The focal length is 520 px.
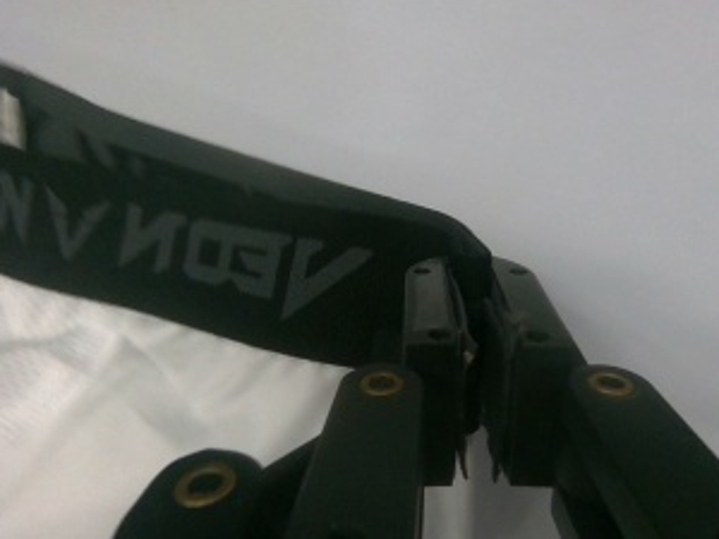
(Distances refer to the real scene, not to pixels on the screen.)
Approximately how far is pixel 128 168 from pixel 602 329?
0.144m

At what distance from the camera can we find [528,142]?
0.164 meters

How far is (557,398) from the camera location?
0.239 feet

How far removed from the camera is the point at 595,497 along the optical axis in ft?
0.193

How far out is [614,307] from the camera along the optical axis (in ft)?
0.444

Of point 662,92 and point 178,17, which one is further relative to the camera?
point 178,17

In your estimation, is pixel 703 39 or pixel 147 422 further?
pixel 703 39

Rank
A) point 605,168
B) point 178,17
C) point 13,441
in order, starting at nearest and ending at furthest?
point 13,441, point 605,168, point 178,17

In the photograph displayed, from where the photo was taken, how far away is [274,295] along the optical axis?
0.137 metres

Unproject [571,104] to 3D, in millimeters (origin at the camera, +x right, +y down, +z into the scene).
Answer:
(72, -56, 170)

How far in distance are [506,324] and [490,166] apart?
0.092 m

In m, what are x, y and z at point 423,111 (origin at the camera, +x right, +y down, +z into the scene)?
(0.022, -0.053, 0.174)

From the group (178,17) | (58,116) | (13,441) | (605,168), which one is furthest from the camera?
(178,17)

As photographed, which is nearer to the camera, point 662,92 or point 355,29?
point 662,92

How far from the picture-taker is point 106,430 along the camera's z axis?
114 millimetres

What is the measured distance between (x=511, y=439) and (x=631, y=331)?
0.075 meters

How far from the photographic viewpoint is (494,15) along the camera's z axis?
194mm

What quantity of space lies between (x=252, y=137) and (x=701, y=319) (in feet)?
0.474

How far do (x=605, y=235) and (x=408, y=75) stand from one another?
0.287ft

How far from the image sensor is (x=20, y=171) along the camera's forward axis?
0.168 metres

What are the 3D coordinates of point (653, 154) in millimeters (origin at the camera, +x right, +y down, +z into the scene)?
(94, -37, 158)

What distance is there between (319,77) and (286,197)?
0.188 ft

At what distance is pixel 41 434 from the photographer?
113 millimetres
